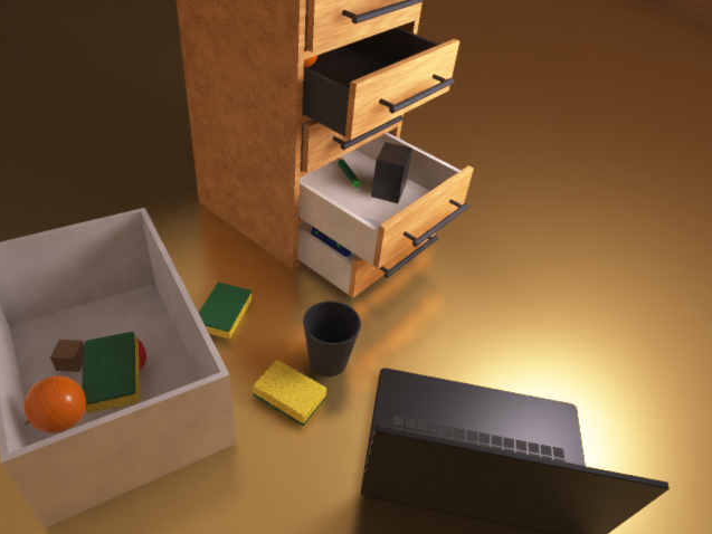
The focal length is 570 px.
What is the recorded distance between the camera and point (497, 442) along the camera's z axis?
87.2 centimetres

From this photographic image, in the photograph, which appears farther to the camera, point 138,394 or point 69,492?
point 138,394

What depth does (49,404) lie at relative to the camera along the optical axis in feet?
2.331

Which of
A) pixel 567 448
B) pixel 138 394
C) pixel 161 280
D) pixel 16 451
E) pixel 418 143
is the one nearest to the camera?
pixel 16 451

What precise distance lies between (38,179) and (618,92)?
1733mm

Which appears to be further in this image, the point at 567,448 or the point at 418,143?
the point at 418,143

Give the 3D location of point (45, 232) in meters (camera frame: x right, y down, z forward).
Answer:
(-0.483, -0.053, 0.887)

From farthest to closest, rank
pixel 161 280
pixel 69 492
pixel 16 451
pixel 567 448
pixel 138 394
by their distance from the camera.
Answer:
1. pixel 161 280
2. pixel 567 448
3. pixel 138 394
4. pixel 69 492
5. pixel 16 451

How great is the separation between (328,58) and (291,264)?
39.6 cm

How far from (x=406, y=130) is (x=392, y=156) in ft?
1.729

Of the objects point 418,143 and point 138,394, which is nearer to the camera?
point 138,394

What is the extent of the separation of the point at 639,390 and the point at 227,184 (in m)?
0.850

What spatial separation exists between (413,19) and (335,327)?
0.557m

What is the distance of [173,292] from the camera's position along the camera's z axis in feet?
2.908

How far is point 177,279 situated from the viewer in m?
0.841

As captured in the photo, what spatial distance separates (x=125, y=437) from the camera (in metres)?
0.700

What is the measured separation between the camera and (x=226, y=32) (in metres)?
0.917

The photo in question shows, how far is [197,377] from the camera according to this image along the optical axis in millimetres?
919

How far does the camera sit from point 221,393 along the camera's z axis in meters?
0.746

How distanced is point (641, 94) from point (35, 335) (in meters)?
1.883

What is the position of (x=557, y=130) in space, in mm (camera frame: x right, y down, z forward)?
(582, -396, 1655)

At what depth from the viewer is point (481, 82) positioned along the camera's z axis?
6.051 feet

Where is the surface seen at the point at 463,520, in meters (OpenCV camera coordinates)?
(0.149, 0.351, 0.793)
